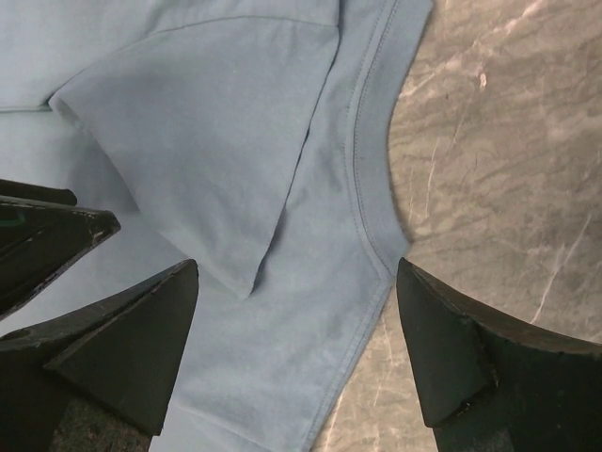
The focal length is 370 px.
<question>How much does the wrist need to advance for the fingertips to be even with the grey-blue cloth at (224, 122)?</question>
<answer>about 14.0 cm</answer>
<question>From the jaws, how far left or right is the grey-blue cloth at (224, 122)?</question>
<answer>left 5.6 cm</answer>
